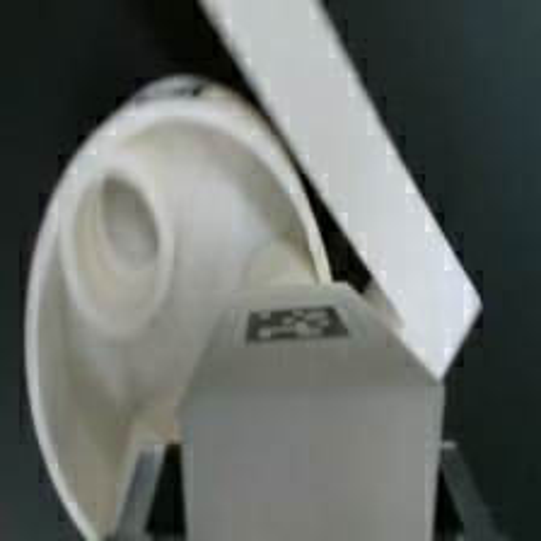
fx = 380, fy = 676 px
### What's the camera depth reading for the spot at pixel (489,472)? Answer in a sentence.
Relative to the camera, the spot at pixel (489,472) sits at a depth of 19.1 cm.

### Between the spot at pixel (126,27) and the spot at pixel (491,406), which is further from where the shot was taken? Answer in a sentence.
Of the spot at pixel (491,406) and the spot at pixel (126,27), the more distant from the viewpoint is the spot at pixel (491,406).

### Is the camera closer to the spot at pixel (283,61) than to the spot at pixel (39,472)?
Yep

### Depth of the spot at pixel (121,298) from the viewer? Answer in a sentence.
The distance between the lens and the spot at pixel (121,298) is 14.8 cm.

